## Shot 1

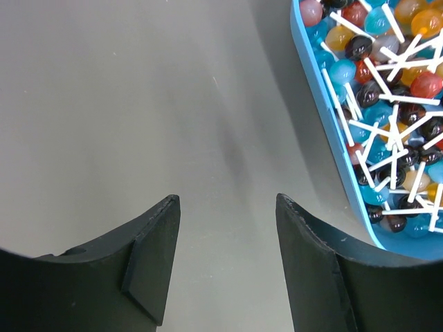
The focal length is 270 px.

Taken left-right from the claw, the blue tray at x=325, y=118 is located 5.5 cm right.
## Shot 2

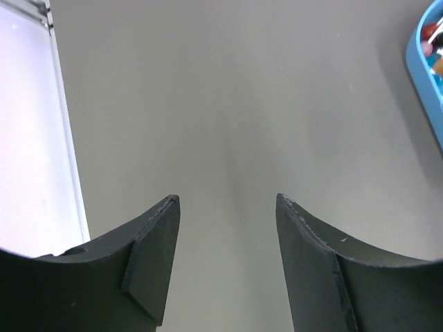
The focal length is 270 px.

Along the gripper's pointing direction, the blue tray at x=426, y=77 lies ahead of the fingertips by 11.8 cm.
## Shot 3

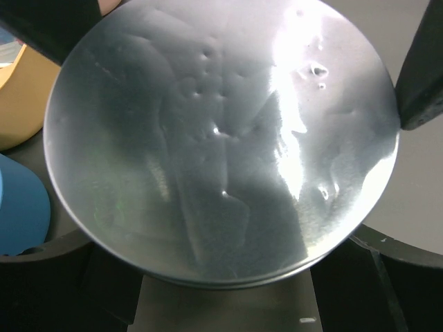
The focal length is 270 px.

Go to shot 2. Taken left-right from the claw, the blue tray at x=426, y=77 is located 16.3 cm right.
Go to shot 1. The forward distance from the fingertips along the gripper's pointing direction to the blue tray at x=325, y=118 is 3.8 cm.
